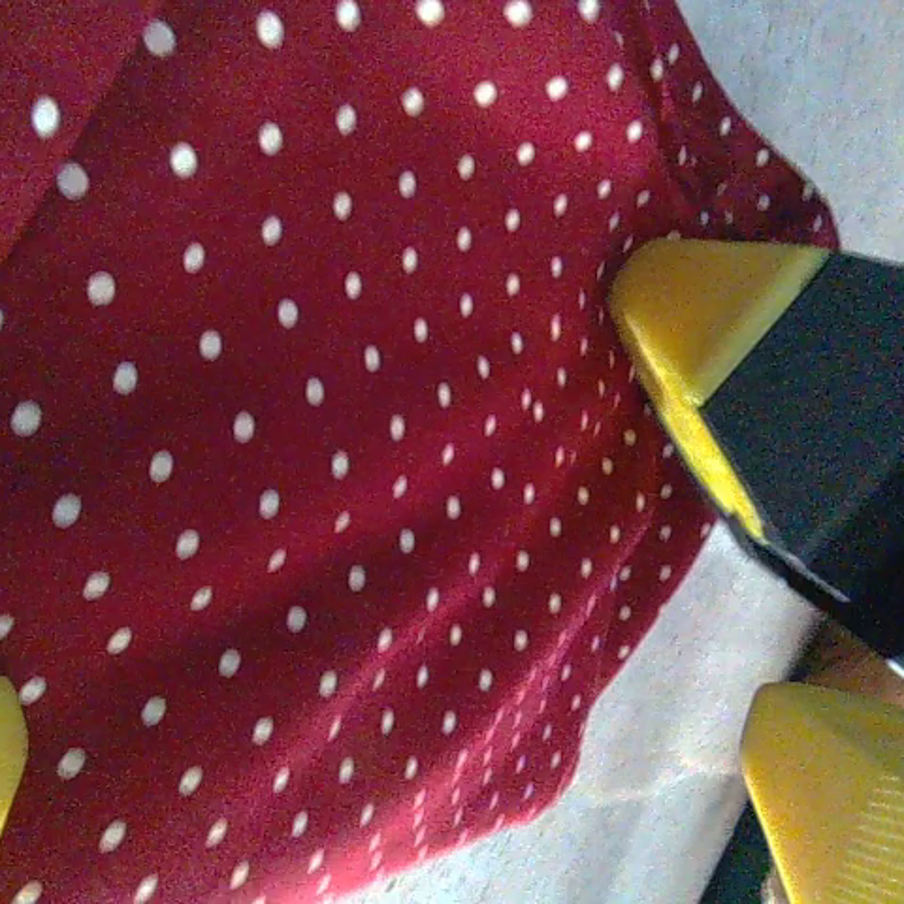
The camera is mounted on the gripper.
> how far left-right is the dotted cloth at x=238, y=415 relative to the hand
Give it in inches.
Probably 0.8 inches left.
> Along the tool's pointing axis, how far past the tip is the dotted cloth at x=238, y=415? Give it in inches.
1.2 inches from the fingertips.
